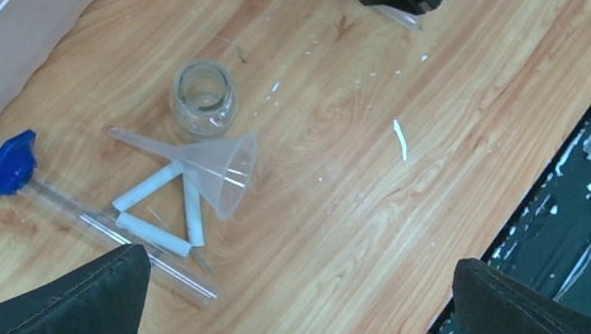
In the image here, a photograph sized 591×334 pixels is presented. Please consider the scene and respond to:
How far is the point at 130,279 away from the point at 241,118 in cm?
27.8

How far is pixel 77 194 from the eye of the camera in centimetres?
37.6

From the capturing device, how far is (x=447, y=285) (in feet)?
1.35

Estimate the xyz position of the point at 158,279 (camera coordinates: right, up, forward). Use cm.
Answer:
(-9.7, -8.0, 37.6)

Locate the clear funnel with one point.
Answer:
[225, 168]

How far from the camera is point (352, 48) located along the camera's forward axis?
429mm

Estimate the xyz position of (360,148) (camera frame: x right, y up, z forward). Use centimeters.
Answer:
(5.1, 1.4, 41.7)

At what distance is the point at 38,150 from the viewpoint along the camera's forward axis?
37.7cm

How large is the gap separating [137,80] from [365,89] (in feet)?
0.57

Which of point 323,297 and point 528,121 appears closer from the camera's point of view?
point 323,297

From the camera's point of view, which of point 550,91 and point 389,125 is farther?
point 550,91

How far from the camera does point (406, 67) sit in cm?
43.5

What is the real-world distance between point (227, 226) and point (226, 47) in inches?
5.36

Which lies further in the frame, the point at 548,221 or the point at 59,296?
the point at 548,221

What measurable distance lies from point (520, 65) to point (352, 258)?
219 mm

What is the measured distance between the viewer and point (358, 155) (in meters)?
0.42

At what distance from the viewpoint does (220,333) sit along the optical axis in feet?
1.24

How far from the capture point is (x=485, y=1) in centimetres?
45.6
